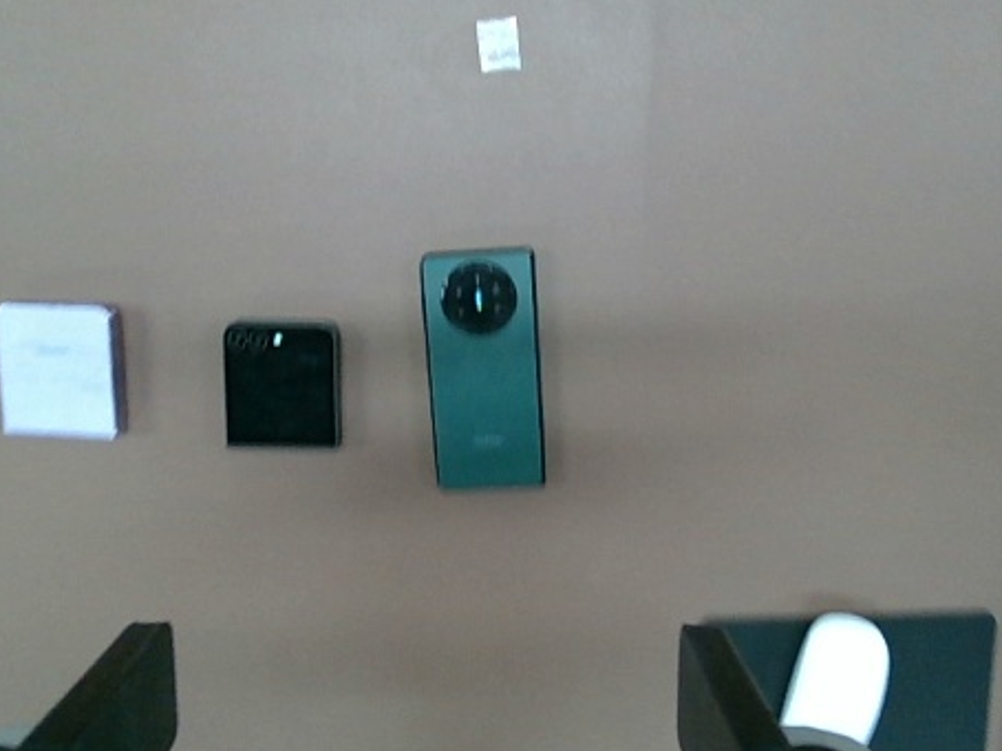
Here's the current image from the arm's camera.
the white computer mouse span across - 6 cm
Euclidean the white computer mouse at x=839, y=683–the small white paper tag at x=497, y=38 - 49 cm
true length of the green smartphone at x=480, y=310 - 16 cm
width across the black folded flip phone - 7 cm
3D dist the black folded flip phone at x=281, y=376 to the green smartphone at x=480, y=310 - 13 cm
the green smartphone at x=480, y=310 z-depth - 54 cm
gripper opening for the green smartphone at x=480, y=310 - 7 cm
